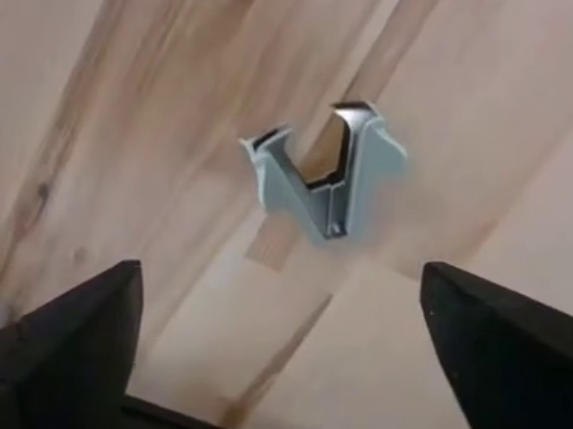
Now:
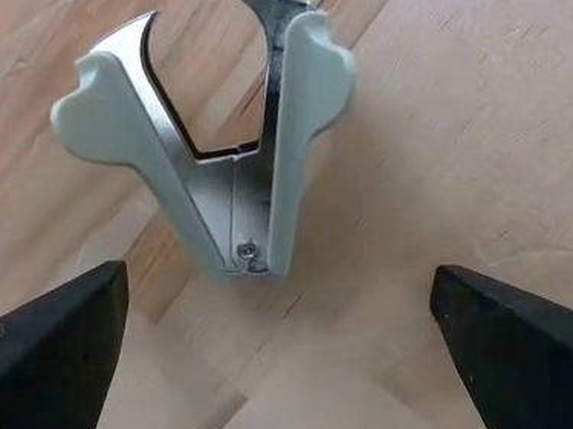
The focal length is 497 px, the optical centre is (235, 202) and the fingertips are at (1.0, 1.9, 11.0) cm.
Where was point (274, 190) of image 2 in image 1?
[352, 201]
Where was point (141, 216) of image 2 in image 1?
[262, 216]
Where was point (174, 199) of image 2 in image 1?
[300, 214]
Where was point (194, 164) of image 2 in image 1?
[309, 194]
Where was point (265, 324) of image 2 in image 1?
[339, 257]
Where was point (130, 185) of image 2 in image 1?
[252, 201]
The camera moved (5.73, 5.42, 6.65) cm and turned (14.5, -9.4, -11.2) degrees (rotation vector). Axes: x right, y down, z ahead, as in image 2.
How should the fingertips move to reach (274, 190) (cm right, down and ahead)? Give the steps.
Same point in image 1: (352, 201)
Lens distortion: small
With the camera's turn undone = (352, 201) rotated by (-14.5, 9.4, 11.2) degrees = (434, 366)
Shift in y = 366 - 190 = 176 px
Pixels from centre = 366 - 202 = 164 px
Depth = (focal length × move down - pixels from centre × move ahead) / shift = (497 × 5.42 - 164 × 6.65) / 176 = (2693.74 - 1090.6) / 176 = 1603.14 / 176 = 9.1 cm
Right of the camera = (x - centre x) × depth / focal length = (274 - 235) × 9.1 / 497 = 0.7 cm
Down from the camera = (y - centre y) × depth / focal length = (190 - 202) × 9.1 / 497 = -0.2 cm
From the fingertips = (right, down, depth) - fingertips = (0.7, -0.2, 9.1) - (1.0, 1.9, 11.0) = (-0.3, -2.1, -1.9) cm
Between the fingers? no
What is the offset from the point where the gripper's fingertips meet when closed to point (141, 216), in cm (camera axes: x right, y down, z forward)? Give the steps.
Same point in image 1: (262, 216)
Lens distortion: small
With the camera's turn undone = (262, 216) rotated by (-14.5, 9.4, 11.2) degrees = (332, 361)
Shift in x = 332 - 141 = 191 px
Pixels from centre = 332 - 235 = 97 px
Depth = (focal length × move right - pixels from centre × move ahead) / shift = (497 × 5.73 - 97 × 6.65) / 191 = (2847.81 - 645.05) / 191 = 2202.76 / 191 = 11.5 cm
Right of the camera = (x - centre x) × depth / focal length = (141 - 235) × 11.5 / 497 = -2.2 cm
Down from the camera = (y - centre y) × depth / focal length = (216 - 202) × 11.5 / 497 = 0.3 cm
From the fingertips = (right, down, depth) - fingertips = (-2.2, 0.3, 11.5) - (1.0, 1.9, 11.0) = (-3.2, -1.6, 0.5) cm
Between the fingers? maybe
